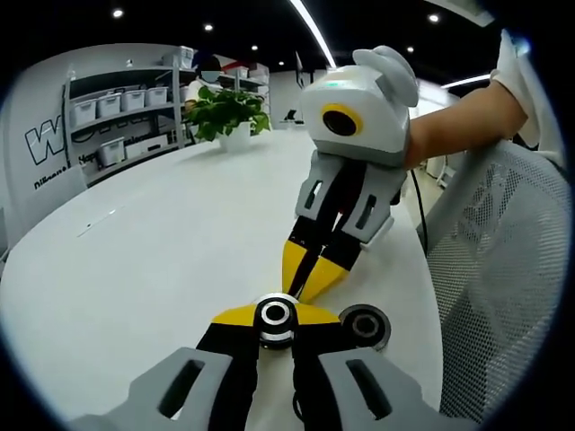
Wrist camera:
Give me the range from the camera to the surface at 322,109.
a. 5.7 cm b. 10.2 cm
b. 10.2 cm
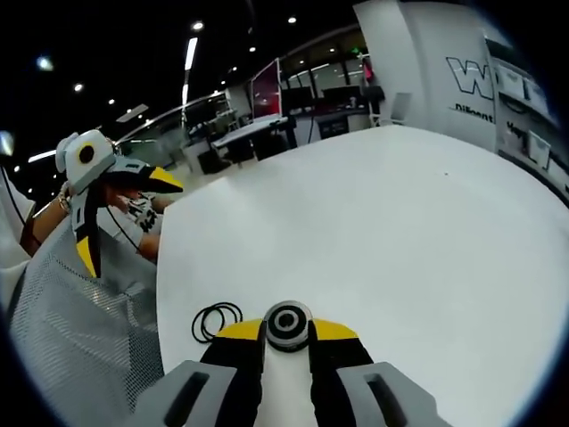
Give me the range from the camera to the surface at 169,243.
a. 15.1 cm b. 30.9 cm
b. 30.9 cm
